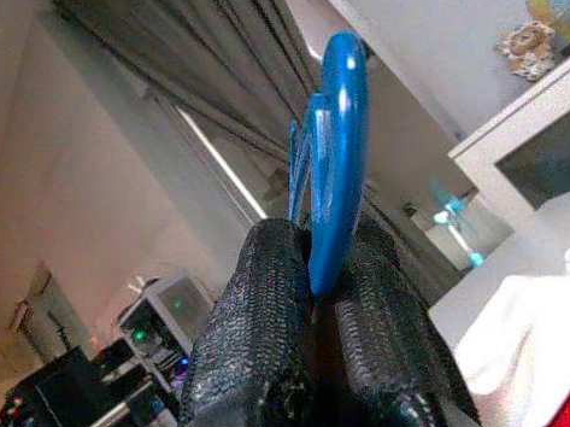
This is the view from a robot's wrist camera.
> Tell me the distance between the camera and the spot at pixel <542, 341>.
Roughly 27.5 cm
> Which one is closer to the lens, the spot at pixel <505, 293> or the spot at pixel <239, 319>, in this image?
The spot at pixel <239, 319>
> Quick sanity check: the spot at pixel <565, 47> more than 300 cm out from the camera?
No
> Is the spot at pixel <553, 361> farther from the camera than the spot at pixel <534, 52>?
No
